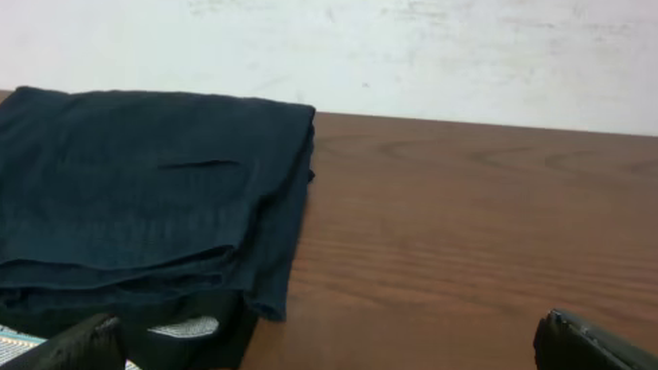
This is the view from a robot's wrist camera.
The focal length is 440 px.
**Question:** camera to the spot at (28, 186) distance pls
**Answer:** 0.314 meters

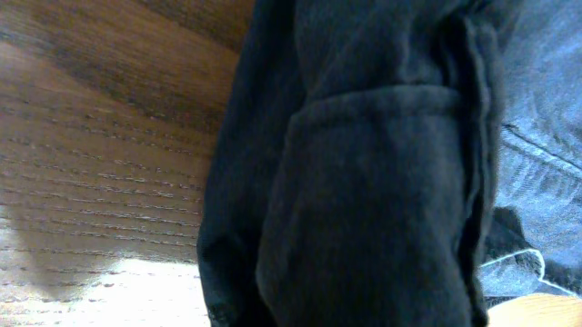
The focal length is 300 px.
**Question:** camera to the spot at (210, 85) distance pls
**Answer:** 0.066 meters

